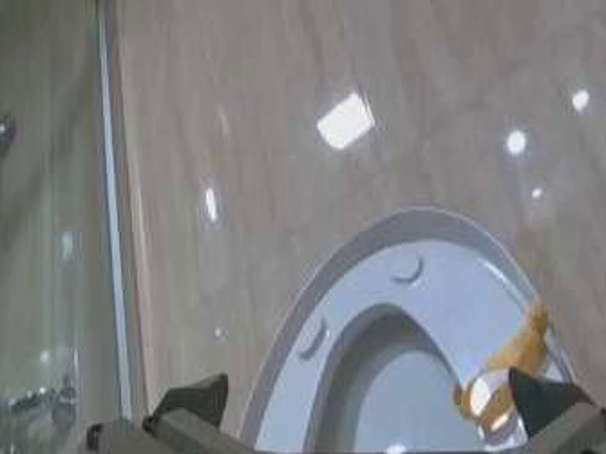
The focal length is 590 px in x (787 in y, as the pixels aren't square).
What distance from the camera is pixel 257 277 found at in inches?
43.87

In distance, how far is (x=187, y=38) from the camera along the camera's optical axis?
56.87 inches

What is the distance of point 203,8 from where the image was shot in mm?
1446

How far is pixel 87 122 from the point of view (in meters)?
1.463

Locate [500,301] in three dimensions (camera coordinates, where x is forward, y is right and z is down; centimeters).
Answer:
(53.9, 18.5, 5.2)

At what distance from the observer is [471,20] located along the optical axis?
1.004 m

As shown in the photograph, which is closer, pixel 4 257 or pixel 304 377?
pixel 304 377

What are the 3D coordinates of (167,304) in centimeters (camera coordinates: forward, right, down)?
(123.3, -27.1, 11.8)

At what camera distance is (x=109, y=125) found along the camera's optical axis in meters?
1.470

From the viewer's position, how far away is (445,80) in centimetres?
99.8

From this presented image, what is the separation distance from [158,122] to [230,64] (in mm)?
216

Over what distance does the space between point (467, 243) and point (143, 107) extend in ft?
3.457

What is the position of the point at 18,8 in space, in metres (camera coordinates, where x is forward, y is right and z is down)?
(1.433, -0.660, -0.386)

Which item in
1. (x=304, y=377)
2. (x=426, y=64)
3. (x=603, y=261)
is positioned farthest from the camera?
(x=426, y=64)

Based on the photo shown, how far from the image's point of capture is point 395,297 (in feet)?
2.045

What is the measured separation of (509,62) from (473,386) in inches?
22.53

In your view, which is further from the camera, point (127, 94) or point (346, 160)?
point (127, 94)

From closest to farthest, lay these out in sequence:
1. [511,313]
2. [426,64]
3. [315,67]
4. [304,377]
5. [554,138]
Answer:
[511,313] < [304,377] < [554,138] < [426,64] < [315,67]

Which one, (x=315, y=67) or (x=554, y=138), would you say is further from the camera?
(x=315, y=67)

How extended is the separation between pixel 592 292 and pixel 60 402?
0.919 m

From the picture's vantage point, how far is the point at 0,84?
1291mm

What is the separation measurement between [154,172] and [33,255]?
0.291 metres

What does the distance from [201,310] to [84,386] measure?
25.1cm
